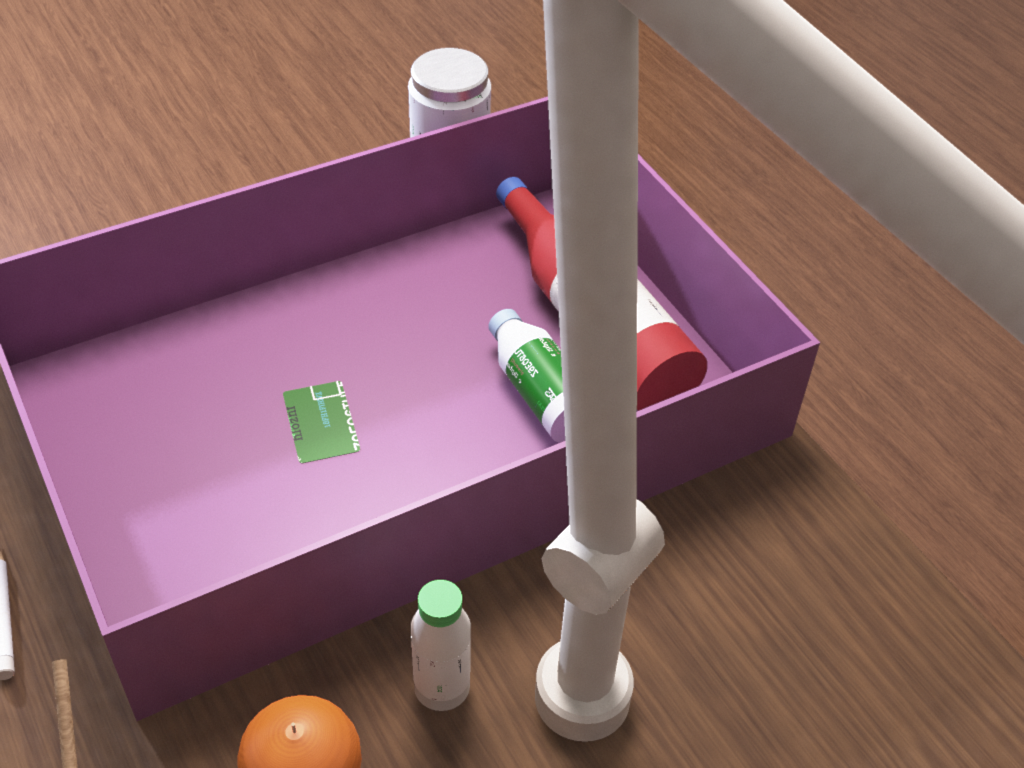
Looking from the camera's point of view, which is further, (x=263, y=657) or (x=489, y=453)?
(x=489, y=453)

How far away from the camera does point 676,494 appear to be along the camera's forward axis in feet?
3.57

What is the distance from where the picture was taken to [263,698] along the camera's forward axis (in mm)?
946

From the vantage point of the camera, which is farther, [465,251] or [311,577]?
[465,251]

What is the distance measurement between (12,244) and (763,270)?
4.691ft

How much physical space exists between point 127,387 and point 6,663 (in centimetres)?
28.9

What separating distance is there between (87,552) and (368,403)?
10.68 inches

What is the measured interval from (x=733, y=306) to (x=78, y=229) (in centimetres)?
167.8

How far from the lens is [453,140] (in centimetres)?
123.9

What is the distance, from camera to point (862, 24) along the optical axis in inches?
118.74

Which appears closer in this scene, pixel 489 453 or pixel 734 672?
pixel 734 672

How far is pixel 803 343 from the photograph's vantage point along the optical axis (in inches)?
41.74

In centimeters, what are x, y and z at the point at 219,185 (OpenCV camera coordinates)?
(-58.7, -39.8, 254.2)

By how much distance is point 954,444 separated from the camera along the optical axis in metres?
2.14

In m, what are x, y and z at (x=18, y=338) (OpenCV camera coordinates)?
(-0.445, -0.041, 1.143)

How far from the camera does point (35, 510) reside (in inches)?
41.56

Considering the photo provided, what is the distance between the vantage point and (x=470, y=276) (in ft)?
4.13
